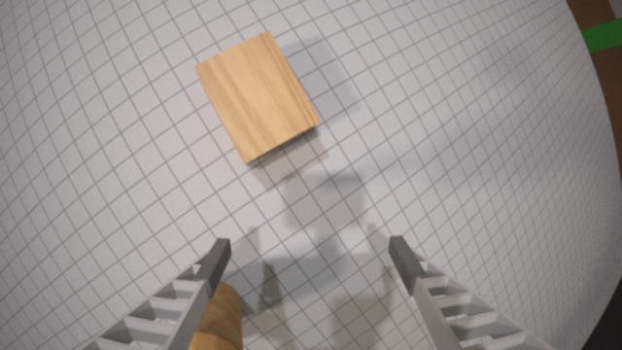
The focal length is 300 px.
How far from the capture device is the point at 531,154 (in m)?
0.251

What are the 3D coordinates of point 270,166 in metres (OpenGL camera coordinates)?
(-0.026, 0.005, -0.188)

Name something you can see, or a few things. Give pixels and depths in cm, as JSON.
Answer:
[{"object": "block", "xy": [256, 95], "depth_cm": 14.9}, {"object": "cylinder", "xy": [220, 322], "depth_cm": 12.8}]

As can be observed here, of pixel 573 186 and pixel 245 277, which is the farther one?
pixel 573 186

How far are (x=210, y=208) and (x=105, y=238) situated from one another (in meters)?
0.079

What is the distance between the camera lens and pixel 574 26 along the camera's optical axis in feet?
0.954

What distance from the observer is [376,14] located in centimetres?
20.4

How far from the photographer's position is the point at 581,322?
0.320m

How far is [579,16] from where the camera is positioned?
57.69 inches

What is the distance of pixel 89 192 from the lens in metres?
0.158

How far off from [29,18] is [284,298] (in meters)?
0.302

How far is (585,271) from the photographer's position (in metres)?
0.305

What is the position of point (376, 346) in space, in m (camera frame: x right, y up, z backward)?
(0.054, -0.141, -0.211)

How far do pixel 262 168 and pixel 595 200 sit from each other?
1.587ft

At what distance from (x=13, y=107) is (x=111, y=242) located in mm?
135

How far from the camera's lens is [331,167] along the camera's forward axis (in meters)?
0.198

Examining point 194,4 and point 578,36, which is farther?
point 578,36

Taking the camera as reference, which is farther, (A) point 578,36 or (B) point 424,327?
(A) point 578,36
